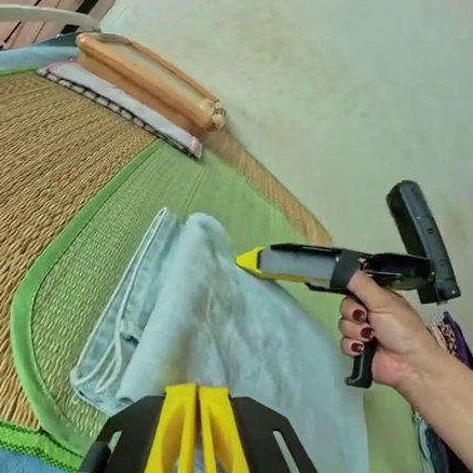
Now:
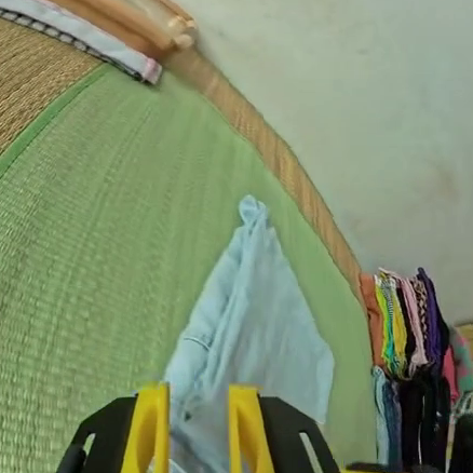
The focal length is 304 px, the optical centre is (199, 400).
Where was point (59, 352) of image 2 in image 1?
hidden
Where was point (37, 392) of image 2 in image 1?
hidden
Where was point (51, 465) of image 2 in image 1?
hidden
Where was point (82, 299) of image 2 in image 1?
hidden
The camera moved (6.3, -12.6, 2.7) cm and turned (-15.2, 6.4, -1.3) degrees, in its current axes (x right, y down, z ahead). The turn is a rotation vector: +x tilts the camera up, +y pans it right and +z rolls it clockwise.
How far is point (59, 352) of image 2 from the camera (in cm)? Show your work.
In image 1: hidden, so can't triangulate
Depth by eye ≈ 35.5 cm
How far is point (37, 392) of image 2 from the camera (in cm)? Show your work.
In image 1: hidden, so can't triangulate
Depth by eye ≈ 32.8 cm
